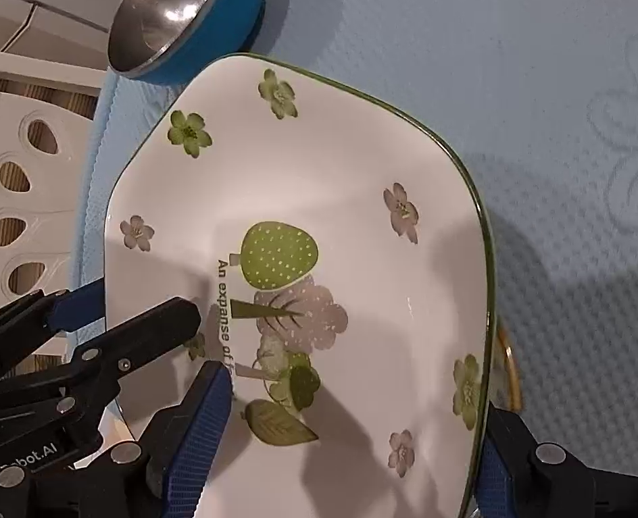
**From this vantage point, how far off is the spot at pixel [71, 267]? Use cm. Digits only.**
35.1

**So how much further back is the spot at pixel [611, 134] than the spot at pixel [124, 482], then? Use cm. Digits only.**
6.5

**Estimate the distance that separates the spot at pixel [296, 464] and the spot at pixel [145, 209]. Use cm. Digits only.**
11.4

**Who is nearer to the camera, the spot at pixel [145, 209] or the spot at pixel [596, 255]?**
spot at pixel [596, 255]

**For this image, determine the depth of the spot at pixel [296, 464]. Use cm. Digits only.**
13.2

